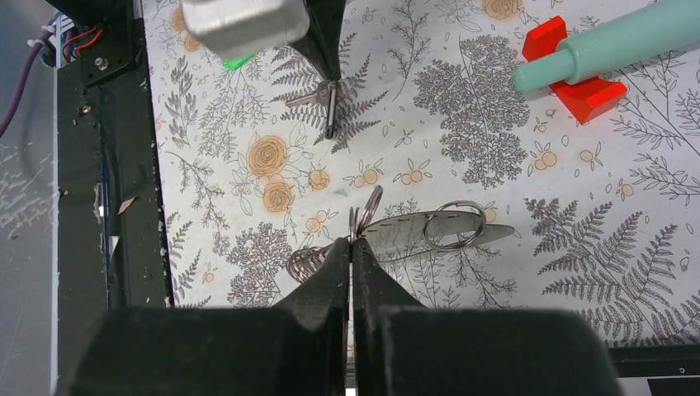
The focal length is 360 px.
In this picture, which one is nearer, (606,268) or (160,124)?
(606,268)

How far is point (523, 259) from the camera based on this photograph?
0.245m

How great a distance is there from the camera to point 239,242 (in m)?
0.306

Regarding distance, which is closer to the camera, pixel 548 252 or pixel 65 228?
pixel 548 252

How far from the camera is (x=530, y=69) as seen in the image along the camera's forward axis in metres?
0.245

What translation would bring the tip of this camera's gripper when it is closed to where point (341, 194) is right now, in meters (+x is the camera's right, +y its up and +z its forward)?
(-0.009, 0.025, 0.144)

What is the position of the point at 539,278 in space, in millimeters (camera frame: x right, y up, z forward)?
(126, -52, 239)

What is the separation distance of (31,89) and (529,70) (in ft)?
1.810

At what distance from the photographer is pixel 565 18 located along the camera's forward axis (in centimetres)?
28.1

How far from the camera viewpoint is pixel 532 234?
248mm

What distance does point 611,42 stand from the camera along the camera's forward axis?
0.233 metres

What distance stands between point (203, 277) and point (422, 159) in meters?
0.210

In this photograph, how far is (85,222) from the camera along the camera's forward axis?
35.3 centimetres

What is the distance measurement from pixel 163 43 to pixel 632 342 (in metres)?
0.500

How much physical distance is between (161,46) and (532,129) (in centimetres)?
39.1

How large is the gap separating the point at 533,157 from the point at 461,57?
105 millimetres

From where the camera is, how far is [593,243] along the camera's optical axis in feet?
0.775

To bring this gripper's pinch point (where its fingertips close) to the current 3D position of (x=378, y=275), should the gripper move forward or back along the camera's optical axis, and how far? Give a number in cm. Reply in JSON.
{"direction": "back", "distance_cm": 4.7}

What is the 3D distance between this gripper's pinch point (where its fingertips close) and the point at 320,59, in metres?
0.161

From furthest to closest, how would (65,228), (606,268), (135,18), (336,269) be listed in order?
(135,18)
(65,228)
(606,268)
(336,269)

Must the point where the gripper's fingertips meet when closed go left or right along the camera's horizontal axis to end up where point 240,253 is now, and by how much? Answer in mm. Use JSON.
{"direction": "left", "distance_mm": 95}

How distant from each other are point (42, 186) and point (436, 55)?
0.430 m

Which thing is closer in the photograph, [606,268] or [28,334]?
[606,268]

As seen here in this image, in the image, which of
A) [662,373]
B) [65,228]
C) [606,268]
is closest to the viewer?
[662,373]

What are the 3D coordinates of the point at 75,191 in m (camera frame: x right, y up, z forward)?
(-0.289, 0.011, 0.367)

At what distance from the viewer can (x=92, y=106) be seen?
1.291 feet

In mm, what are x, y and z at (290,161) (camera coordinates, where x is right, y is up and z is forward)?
(-55, 36, 313)
